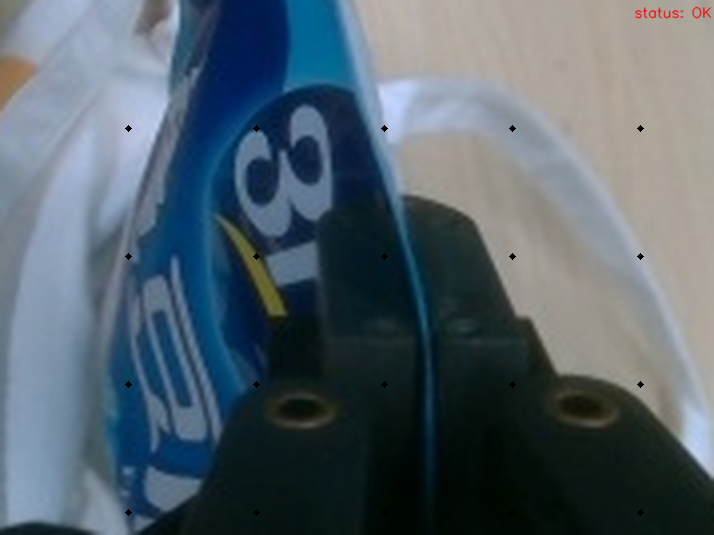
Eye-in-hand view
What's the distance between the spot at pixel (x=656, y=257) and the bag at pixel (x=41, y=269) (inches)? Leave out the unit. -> 11.3
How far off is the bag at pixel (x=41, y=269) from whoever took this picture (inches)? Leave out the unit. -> 12.4
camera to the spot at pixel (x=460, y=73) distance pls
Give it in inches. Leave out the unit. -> 16.6
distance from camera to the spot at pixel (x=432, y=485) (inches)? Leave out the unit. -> 3.3
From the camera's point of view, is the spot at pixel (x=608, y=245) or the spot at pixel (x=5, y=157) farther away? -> spot at pixel (x=608, y=245)
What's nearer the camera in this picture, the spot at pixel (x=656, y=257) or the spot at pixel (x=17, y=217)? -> spot at pixel (x=17, y=217)
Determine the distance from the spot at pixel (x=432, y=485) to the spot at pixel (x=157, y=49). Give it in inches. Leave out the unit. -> 12.3
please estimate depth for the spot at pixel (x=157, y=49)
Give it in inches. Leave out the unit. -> 14.1
